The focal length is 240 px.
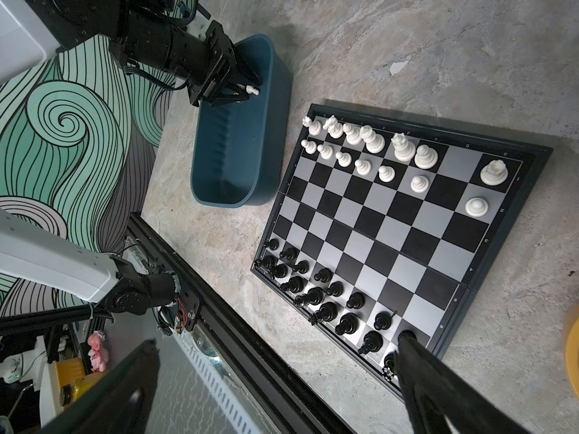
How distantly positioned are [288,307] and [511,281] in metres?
0.248

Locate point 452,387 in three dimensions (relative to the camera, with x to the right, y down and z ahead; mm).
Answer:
(45, 44, 70)

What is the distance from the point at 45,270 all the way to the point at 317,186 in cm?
38.2

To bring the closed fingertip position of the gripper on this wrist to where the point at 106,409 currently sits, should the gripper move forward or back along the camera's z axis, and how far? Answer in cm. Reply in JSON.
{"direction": "back", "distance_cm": 2.9}

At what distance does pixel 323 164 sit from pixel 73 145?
612 millimetres

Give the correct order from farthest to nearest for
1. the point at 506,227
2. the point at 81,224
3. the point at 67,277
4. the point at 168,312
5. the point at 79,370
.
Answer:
1. the point at 79,370
2. the point at 81,224
3. the point at 168,312
4. the point at 67,277
5. the point at 506,227

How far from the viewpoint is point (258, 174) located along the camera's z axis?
34.3 cm

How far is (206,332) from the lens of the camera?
0.457 metres

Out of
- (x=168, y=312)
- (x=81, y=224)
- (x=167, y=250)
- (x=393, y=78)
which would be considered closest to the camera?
(x=393, y=78)

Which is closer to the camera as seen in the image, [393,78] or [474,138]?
[474,138]

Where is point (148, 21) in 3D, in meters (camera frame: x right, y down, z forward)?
(-0.170, -0.220, 0.282)

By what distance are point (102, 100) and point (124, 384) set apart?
710 millimetres

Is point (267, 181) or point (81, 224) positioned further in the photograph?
point (81, 224)

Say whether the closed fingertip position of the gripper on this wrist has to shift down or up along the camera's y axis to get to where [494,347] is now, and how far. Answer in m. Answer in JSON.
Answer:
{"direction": "down", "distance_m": 0.061}

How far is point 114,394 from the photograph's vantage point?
68 millimetres

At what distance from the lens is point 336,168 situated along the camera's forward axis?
1.028 feet

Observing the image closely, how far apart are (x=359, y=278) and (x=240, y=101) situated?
0.363 metres

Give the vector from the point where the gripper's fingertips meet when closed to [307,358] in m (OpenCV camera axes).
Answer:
(0.030, 0.130, 0.241)

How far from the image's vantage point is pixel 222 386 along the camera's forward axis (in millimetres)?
418

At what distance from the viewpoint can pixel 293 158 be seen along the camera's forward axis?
13.88 inches

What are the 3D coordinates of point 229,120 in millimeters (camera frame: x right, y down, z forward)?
(-117, -177, 468)

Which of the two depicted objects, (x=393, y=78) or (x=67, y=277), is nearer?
(x=393, y=78)

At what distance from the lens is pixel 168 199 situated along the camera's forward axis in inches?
23.17

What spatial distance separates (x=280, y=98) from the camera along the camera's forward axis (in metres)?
0.367

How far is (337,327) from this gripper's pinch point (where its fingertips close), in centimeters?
18.6

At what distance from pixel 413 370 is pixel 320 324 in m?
0.237

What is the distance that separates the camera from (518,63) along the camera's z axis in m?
0.239
